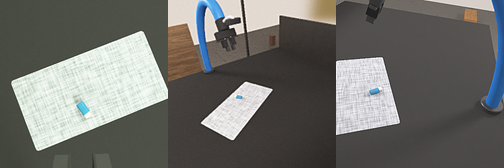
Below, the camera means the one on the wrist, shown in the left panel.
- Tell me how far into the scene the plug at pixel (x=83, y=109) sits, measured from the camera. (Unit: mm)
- 420 millimeters.
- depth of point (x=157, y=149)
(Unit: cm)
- 44.1 centimeters.
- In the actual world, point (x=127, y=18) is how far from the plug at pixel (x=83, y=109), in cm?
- 30.7 centimeters.
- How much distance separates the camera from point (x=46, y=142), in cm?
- 42.8 centimeters.
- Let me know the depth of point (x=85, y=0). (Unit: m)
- 0.454 meters.
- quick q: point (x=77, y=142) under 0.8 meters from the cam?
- Yep.
